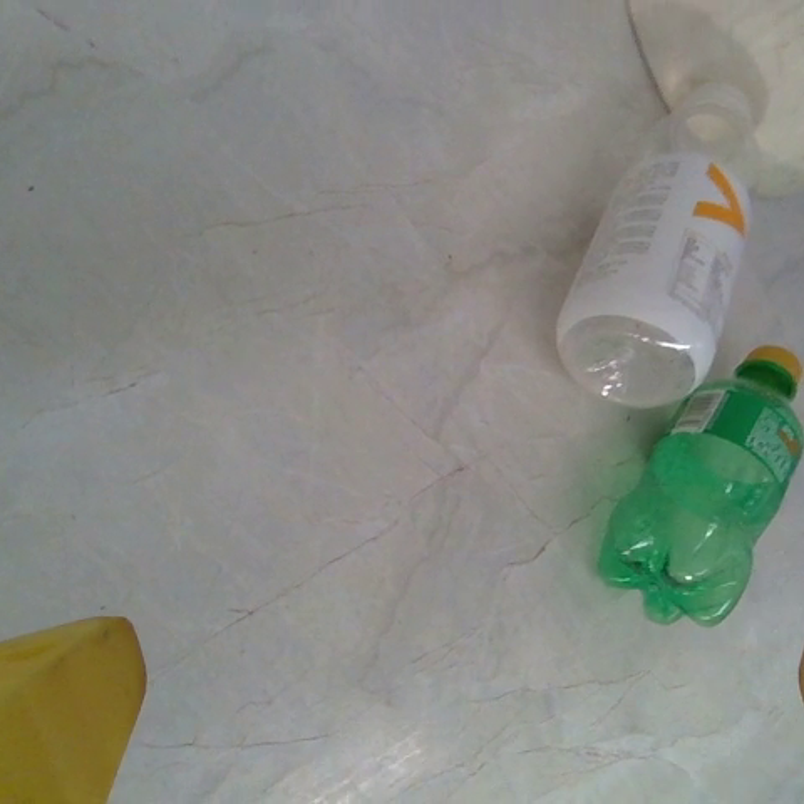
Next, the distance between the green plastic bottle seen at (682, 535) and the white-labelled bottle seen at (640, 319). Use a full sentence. The distance from the green plastic bottle seen at (682, 535) to the white-labelled bottle seen at (640, 319) is 88 mm.
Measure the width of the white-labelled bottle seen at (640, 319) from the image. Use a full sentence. The width of the white-labelled bottle seen at (640, 319) is 62 mm.
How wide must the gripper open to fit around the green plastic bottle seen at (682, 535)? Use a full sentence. The green plastic bottle seen at (682, 535) is roughly 57 mm across.
